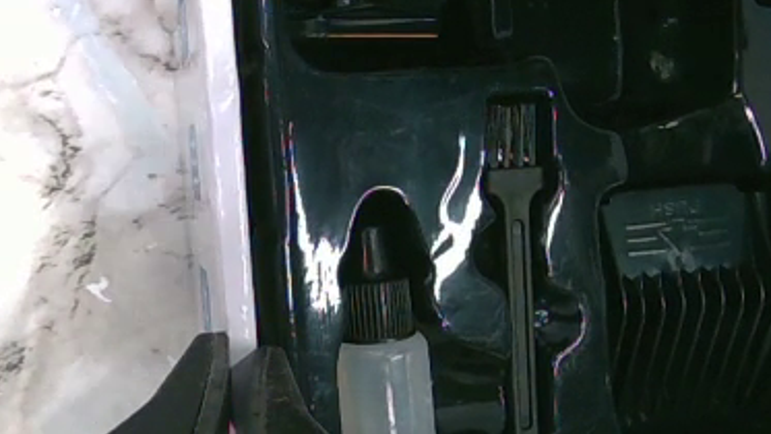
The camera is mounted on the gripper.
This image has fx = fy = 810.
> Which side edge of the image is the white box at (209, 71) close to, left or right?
left
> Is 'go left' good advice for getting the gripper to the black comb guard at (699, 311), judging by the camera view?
no
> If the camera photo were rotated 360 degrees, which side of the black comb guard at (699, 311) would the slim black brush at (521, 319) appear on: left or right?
left
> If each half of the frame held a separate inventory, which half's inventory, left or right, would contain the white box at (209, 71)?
left
